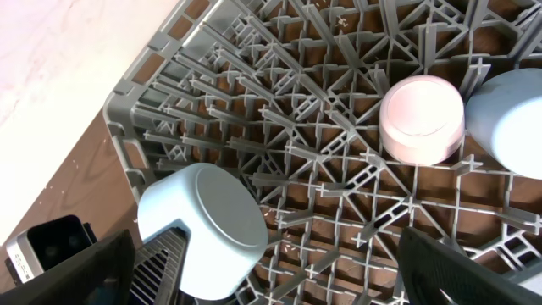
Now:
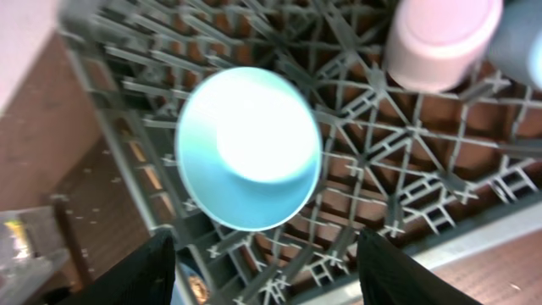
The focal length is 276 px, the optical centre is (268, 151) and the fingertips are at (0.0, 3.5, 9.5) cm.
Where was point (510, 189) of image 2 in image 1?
[515, 256]
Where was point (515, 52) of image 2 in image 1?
[483, 136]
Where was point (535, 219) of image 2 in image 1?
out of view
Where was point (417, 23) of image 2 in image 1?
[397, 119]
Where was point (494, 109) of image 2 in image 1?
[488, 177]
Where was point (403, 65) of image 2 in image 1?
[393, 148]
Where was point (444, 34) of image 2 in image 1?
[419, 127]
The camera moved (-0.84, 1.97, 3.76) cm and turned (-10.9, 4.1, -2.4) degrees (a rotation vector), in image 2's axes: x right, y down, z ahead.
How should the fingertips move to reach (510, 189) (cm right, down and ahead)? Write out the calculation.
Match in image 1: (515, 256)
Lens distortion: small
With the camera's turn undone = (515, 256) rotated by (10.9, -4.1, 2.4) degrees = (467, 204)
Shift in x = 467 − 510 = -43 px
Pixels from centre = 467 − 268 = 199 px
Depth = (focal length × move right − pixels from centre × move ahead) ÷ shift = (276 × (-0.84) − 199 × 3.76) ÷ (-43) = (-231.84 − 748.24) ÷ (-43) = -980.08 ÷ (-43) = 22.8 cm
Right of the camera ≈ 20.3 cm
Down from the camera ≈ 3.2 cm
From the fingertips = (right, down, depth) − fingertips = (20.3, 3.2, 22.8) − (0.0, 3.5, 9.5) = (20.3, -0.3, 13.3) cm
Between the fingers? no
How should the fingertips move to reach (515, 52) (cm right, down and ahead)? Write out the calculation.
Match in image 1: (483, 136)
Lens distortion: small
With the camera's turn undone = (483, 136) rotated by (10.9, -4.1, 2.4) degrees = (459, 93)
Shift in x = 459 − 515 = -56 px
Pixels from centre = 459 − 268 = 191 px
Depth = (focal length × move right − pixels from centre × move ahead) ÷ shift = (276 × (-0.84) − 191 × 3.76) ÷ (-56) = (-231.84 − 718.16) ÷ (-56) = -950 ÷ (-56) = 17.0 cm
Right of the camera ≈ 15.4 cm
Down from the camera ≈ -6.2 cm
From the fingertips = (right, down, depth) − fingertips = (15.4, -6.2, 17.0) − (0.0, 3.5, 9.5) = (15.4, -9.7, 7.5) cm
Between the fingers? no
